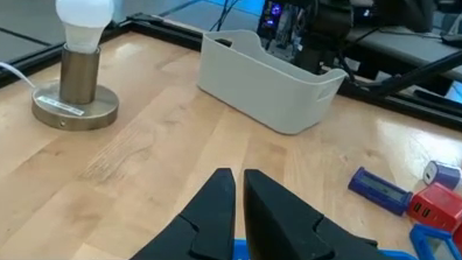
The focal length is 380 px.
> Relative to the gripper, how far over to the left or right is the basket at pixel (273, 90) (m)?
right by 0.083 m
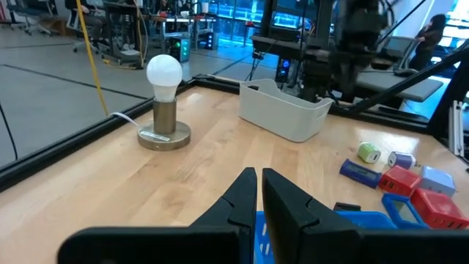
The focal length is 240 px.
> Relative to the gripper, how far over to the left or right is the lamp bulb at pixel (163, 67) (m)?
left by 0.129 m
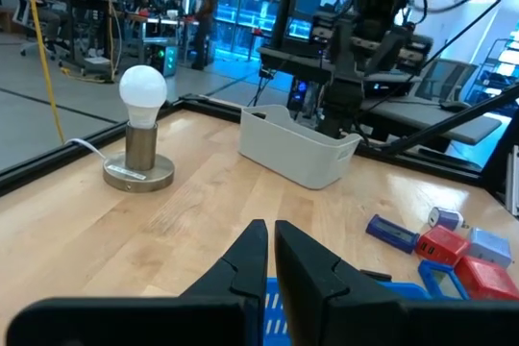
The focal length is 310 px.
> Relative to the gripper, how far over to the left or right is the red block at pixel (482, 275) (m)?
right by 0.259 m
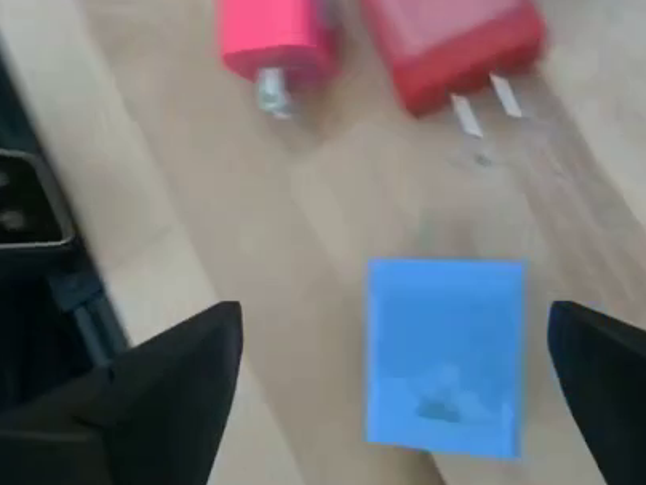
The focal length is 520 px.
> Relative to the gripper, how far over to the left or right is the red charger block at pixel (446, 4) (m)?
right by 0.018 m
